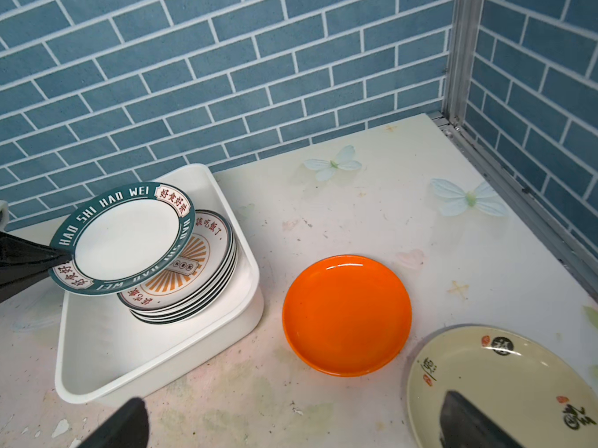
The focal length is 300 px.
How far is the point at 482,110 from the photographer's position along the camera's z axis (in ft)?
1.90

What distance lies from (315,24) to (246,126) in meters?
0.22

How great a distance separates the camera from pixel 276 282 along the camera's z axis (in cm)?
42.6

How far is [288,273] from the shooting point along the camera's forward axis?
1.416 feet

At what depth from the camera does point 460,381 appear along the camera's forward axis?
0.29m

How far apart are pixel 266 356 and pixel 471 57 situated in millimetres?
613

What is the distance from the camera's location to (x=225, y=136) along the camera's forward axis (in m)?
0.65

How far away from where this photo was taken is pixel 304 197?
21.26 inches

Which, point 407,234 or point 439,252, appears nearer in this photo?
point 439,252

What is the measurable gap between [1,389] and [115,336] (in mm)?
174

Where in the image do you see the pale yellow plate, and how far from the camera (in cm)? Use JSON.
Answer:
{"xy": [509, 393], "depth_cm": 27.8}

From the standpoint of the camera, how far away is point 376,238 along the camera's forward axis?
0.44 m

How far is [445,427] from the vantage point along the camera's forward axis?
87mm

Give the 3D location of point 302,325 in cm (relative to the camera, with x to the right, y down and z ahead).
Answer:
(0.4, 11.9, 36.2)

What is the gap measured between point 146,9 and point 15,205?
21.87 inches

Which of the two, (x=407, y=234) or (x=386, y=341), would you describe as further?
(x=407, y=234)

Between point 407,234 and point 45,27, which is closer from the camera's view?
point 407,234

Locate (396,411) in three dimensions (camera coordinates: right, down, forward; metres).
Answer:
(0.096, 0.174, 0.288)
